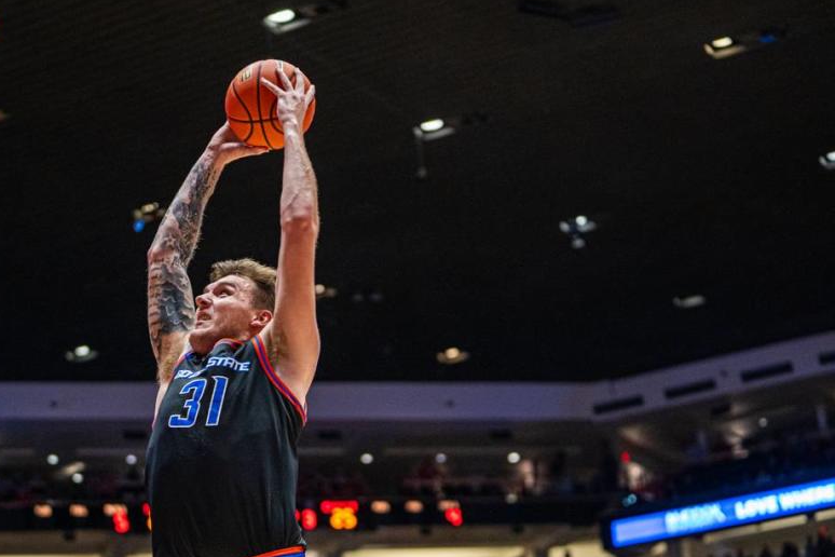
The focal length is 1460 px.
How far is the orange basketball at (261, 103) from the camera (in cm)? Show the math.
Endpoints: (223, 104), (315, 104)
Actual size ~ 28.3 cm
Size in the image = 315 - 223 = 92 px
Depth = focal length * actual size / size in the image = 1460 * 28.3 / 92 = 449.1 cm
